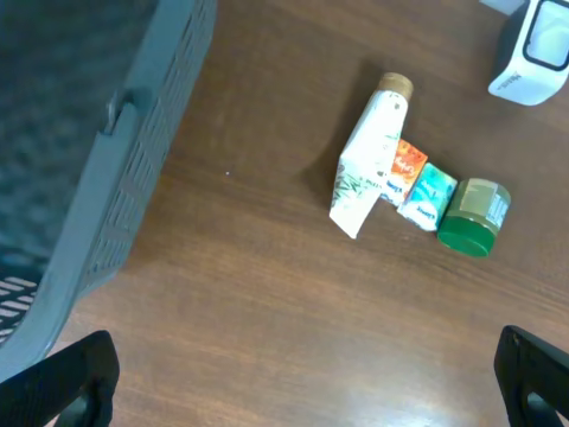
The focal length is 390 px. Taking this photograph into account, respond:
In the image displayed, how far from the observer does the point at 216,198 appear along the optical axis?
18.52 inches

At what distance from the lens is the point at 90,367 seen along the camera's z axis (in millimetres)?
88

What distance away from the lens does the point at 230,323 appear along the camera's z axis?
0.455m

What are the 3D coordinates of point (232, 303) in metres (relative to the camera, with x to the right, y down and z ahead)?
(-0.060, 0.105, 0.458)

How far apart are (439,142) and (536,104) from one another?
18.4 centimetres

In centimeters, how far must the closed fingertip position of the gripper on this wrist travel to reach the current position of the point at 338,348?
40.1

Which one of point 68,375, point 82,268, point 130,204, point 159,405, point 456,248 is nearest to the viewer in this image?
point 68,375

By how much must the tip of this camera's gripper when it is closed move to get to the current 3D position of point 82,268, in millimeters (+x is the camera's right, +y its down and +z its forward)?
(-103, -7, 97)

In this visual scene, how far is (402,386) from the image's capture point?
1.554ft

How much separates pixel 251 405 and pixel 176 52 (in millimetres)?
384

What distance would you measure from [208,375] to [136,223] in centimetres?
18.9

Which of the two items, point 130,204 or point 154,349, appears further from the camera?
point 154,349

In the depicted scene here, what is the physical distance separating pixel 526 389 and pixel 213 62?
0.494 meters

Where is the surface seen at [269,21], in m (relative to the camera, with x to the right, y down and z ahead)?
(-0.019, -0.254, 0.511)

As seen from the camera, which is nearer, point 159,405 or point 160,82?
point 160,82

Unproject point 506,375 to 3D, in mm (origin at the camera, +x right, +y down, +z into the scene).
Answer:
(52, 38, 86)

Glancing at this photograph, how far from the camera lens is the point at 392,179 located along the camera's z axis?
1.566 feet

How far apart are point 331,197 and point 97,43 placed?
0.325 m

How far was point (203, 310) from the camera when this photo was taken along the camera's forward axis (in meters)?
0.452

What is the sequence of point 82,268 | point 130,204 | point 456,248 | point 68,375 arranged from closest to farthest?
1. point 68,375
2. point 82,268
3. point 130,204
4. point 456,248

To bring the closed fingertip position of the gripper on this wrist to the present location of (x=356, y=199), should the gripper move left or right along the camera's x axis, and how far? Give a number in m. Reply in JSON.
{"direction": "right", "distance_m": 0.079}

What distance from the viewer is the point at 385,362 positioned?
47.5cm

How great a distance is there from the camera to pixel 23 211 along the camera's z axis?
41.2 cm

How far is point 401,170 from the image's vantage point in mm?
479

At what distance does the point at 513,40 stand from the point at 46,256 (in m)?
0.635

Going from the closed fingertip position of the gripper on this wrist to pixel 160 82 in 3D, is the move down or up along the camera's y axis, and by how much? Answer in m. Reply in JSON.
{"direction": "up", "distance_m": 0.104}

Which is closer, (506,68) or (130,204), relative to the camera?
(130,204)
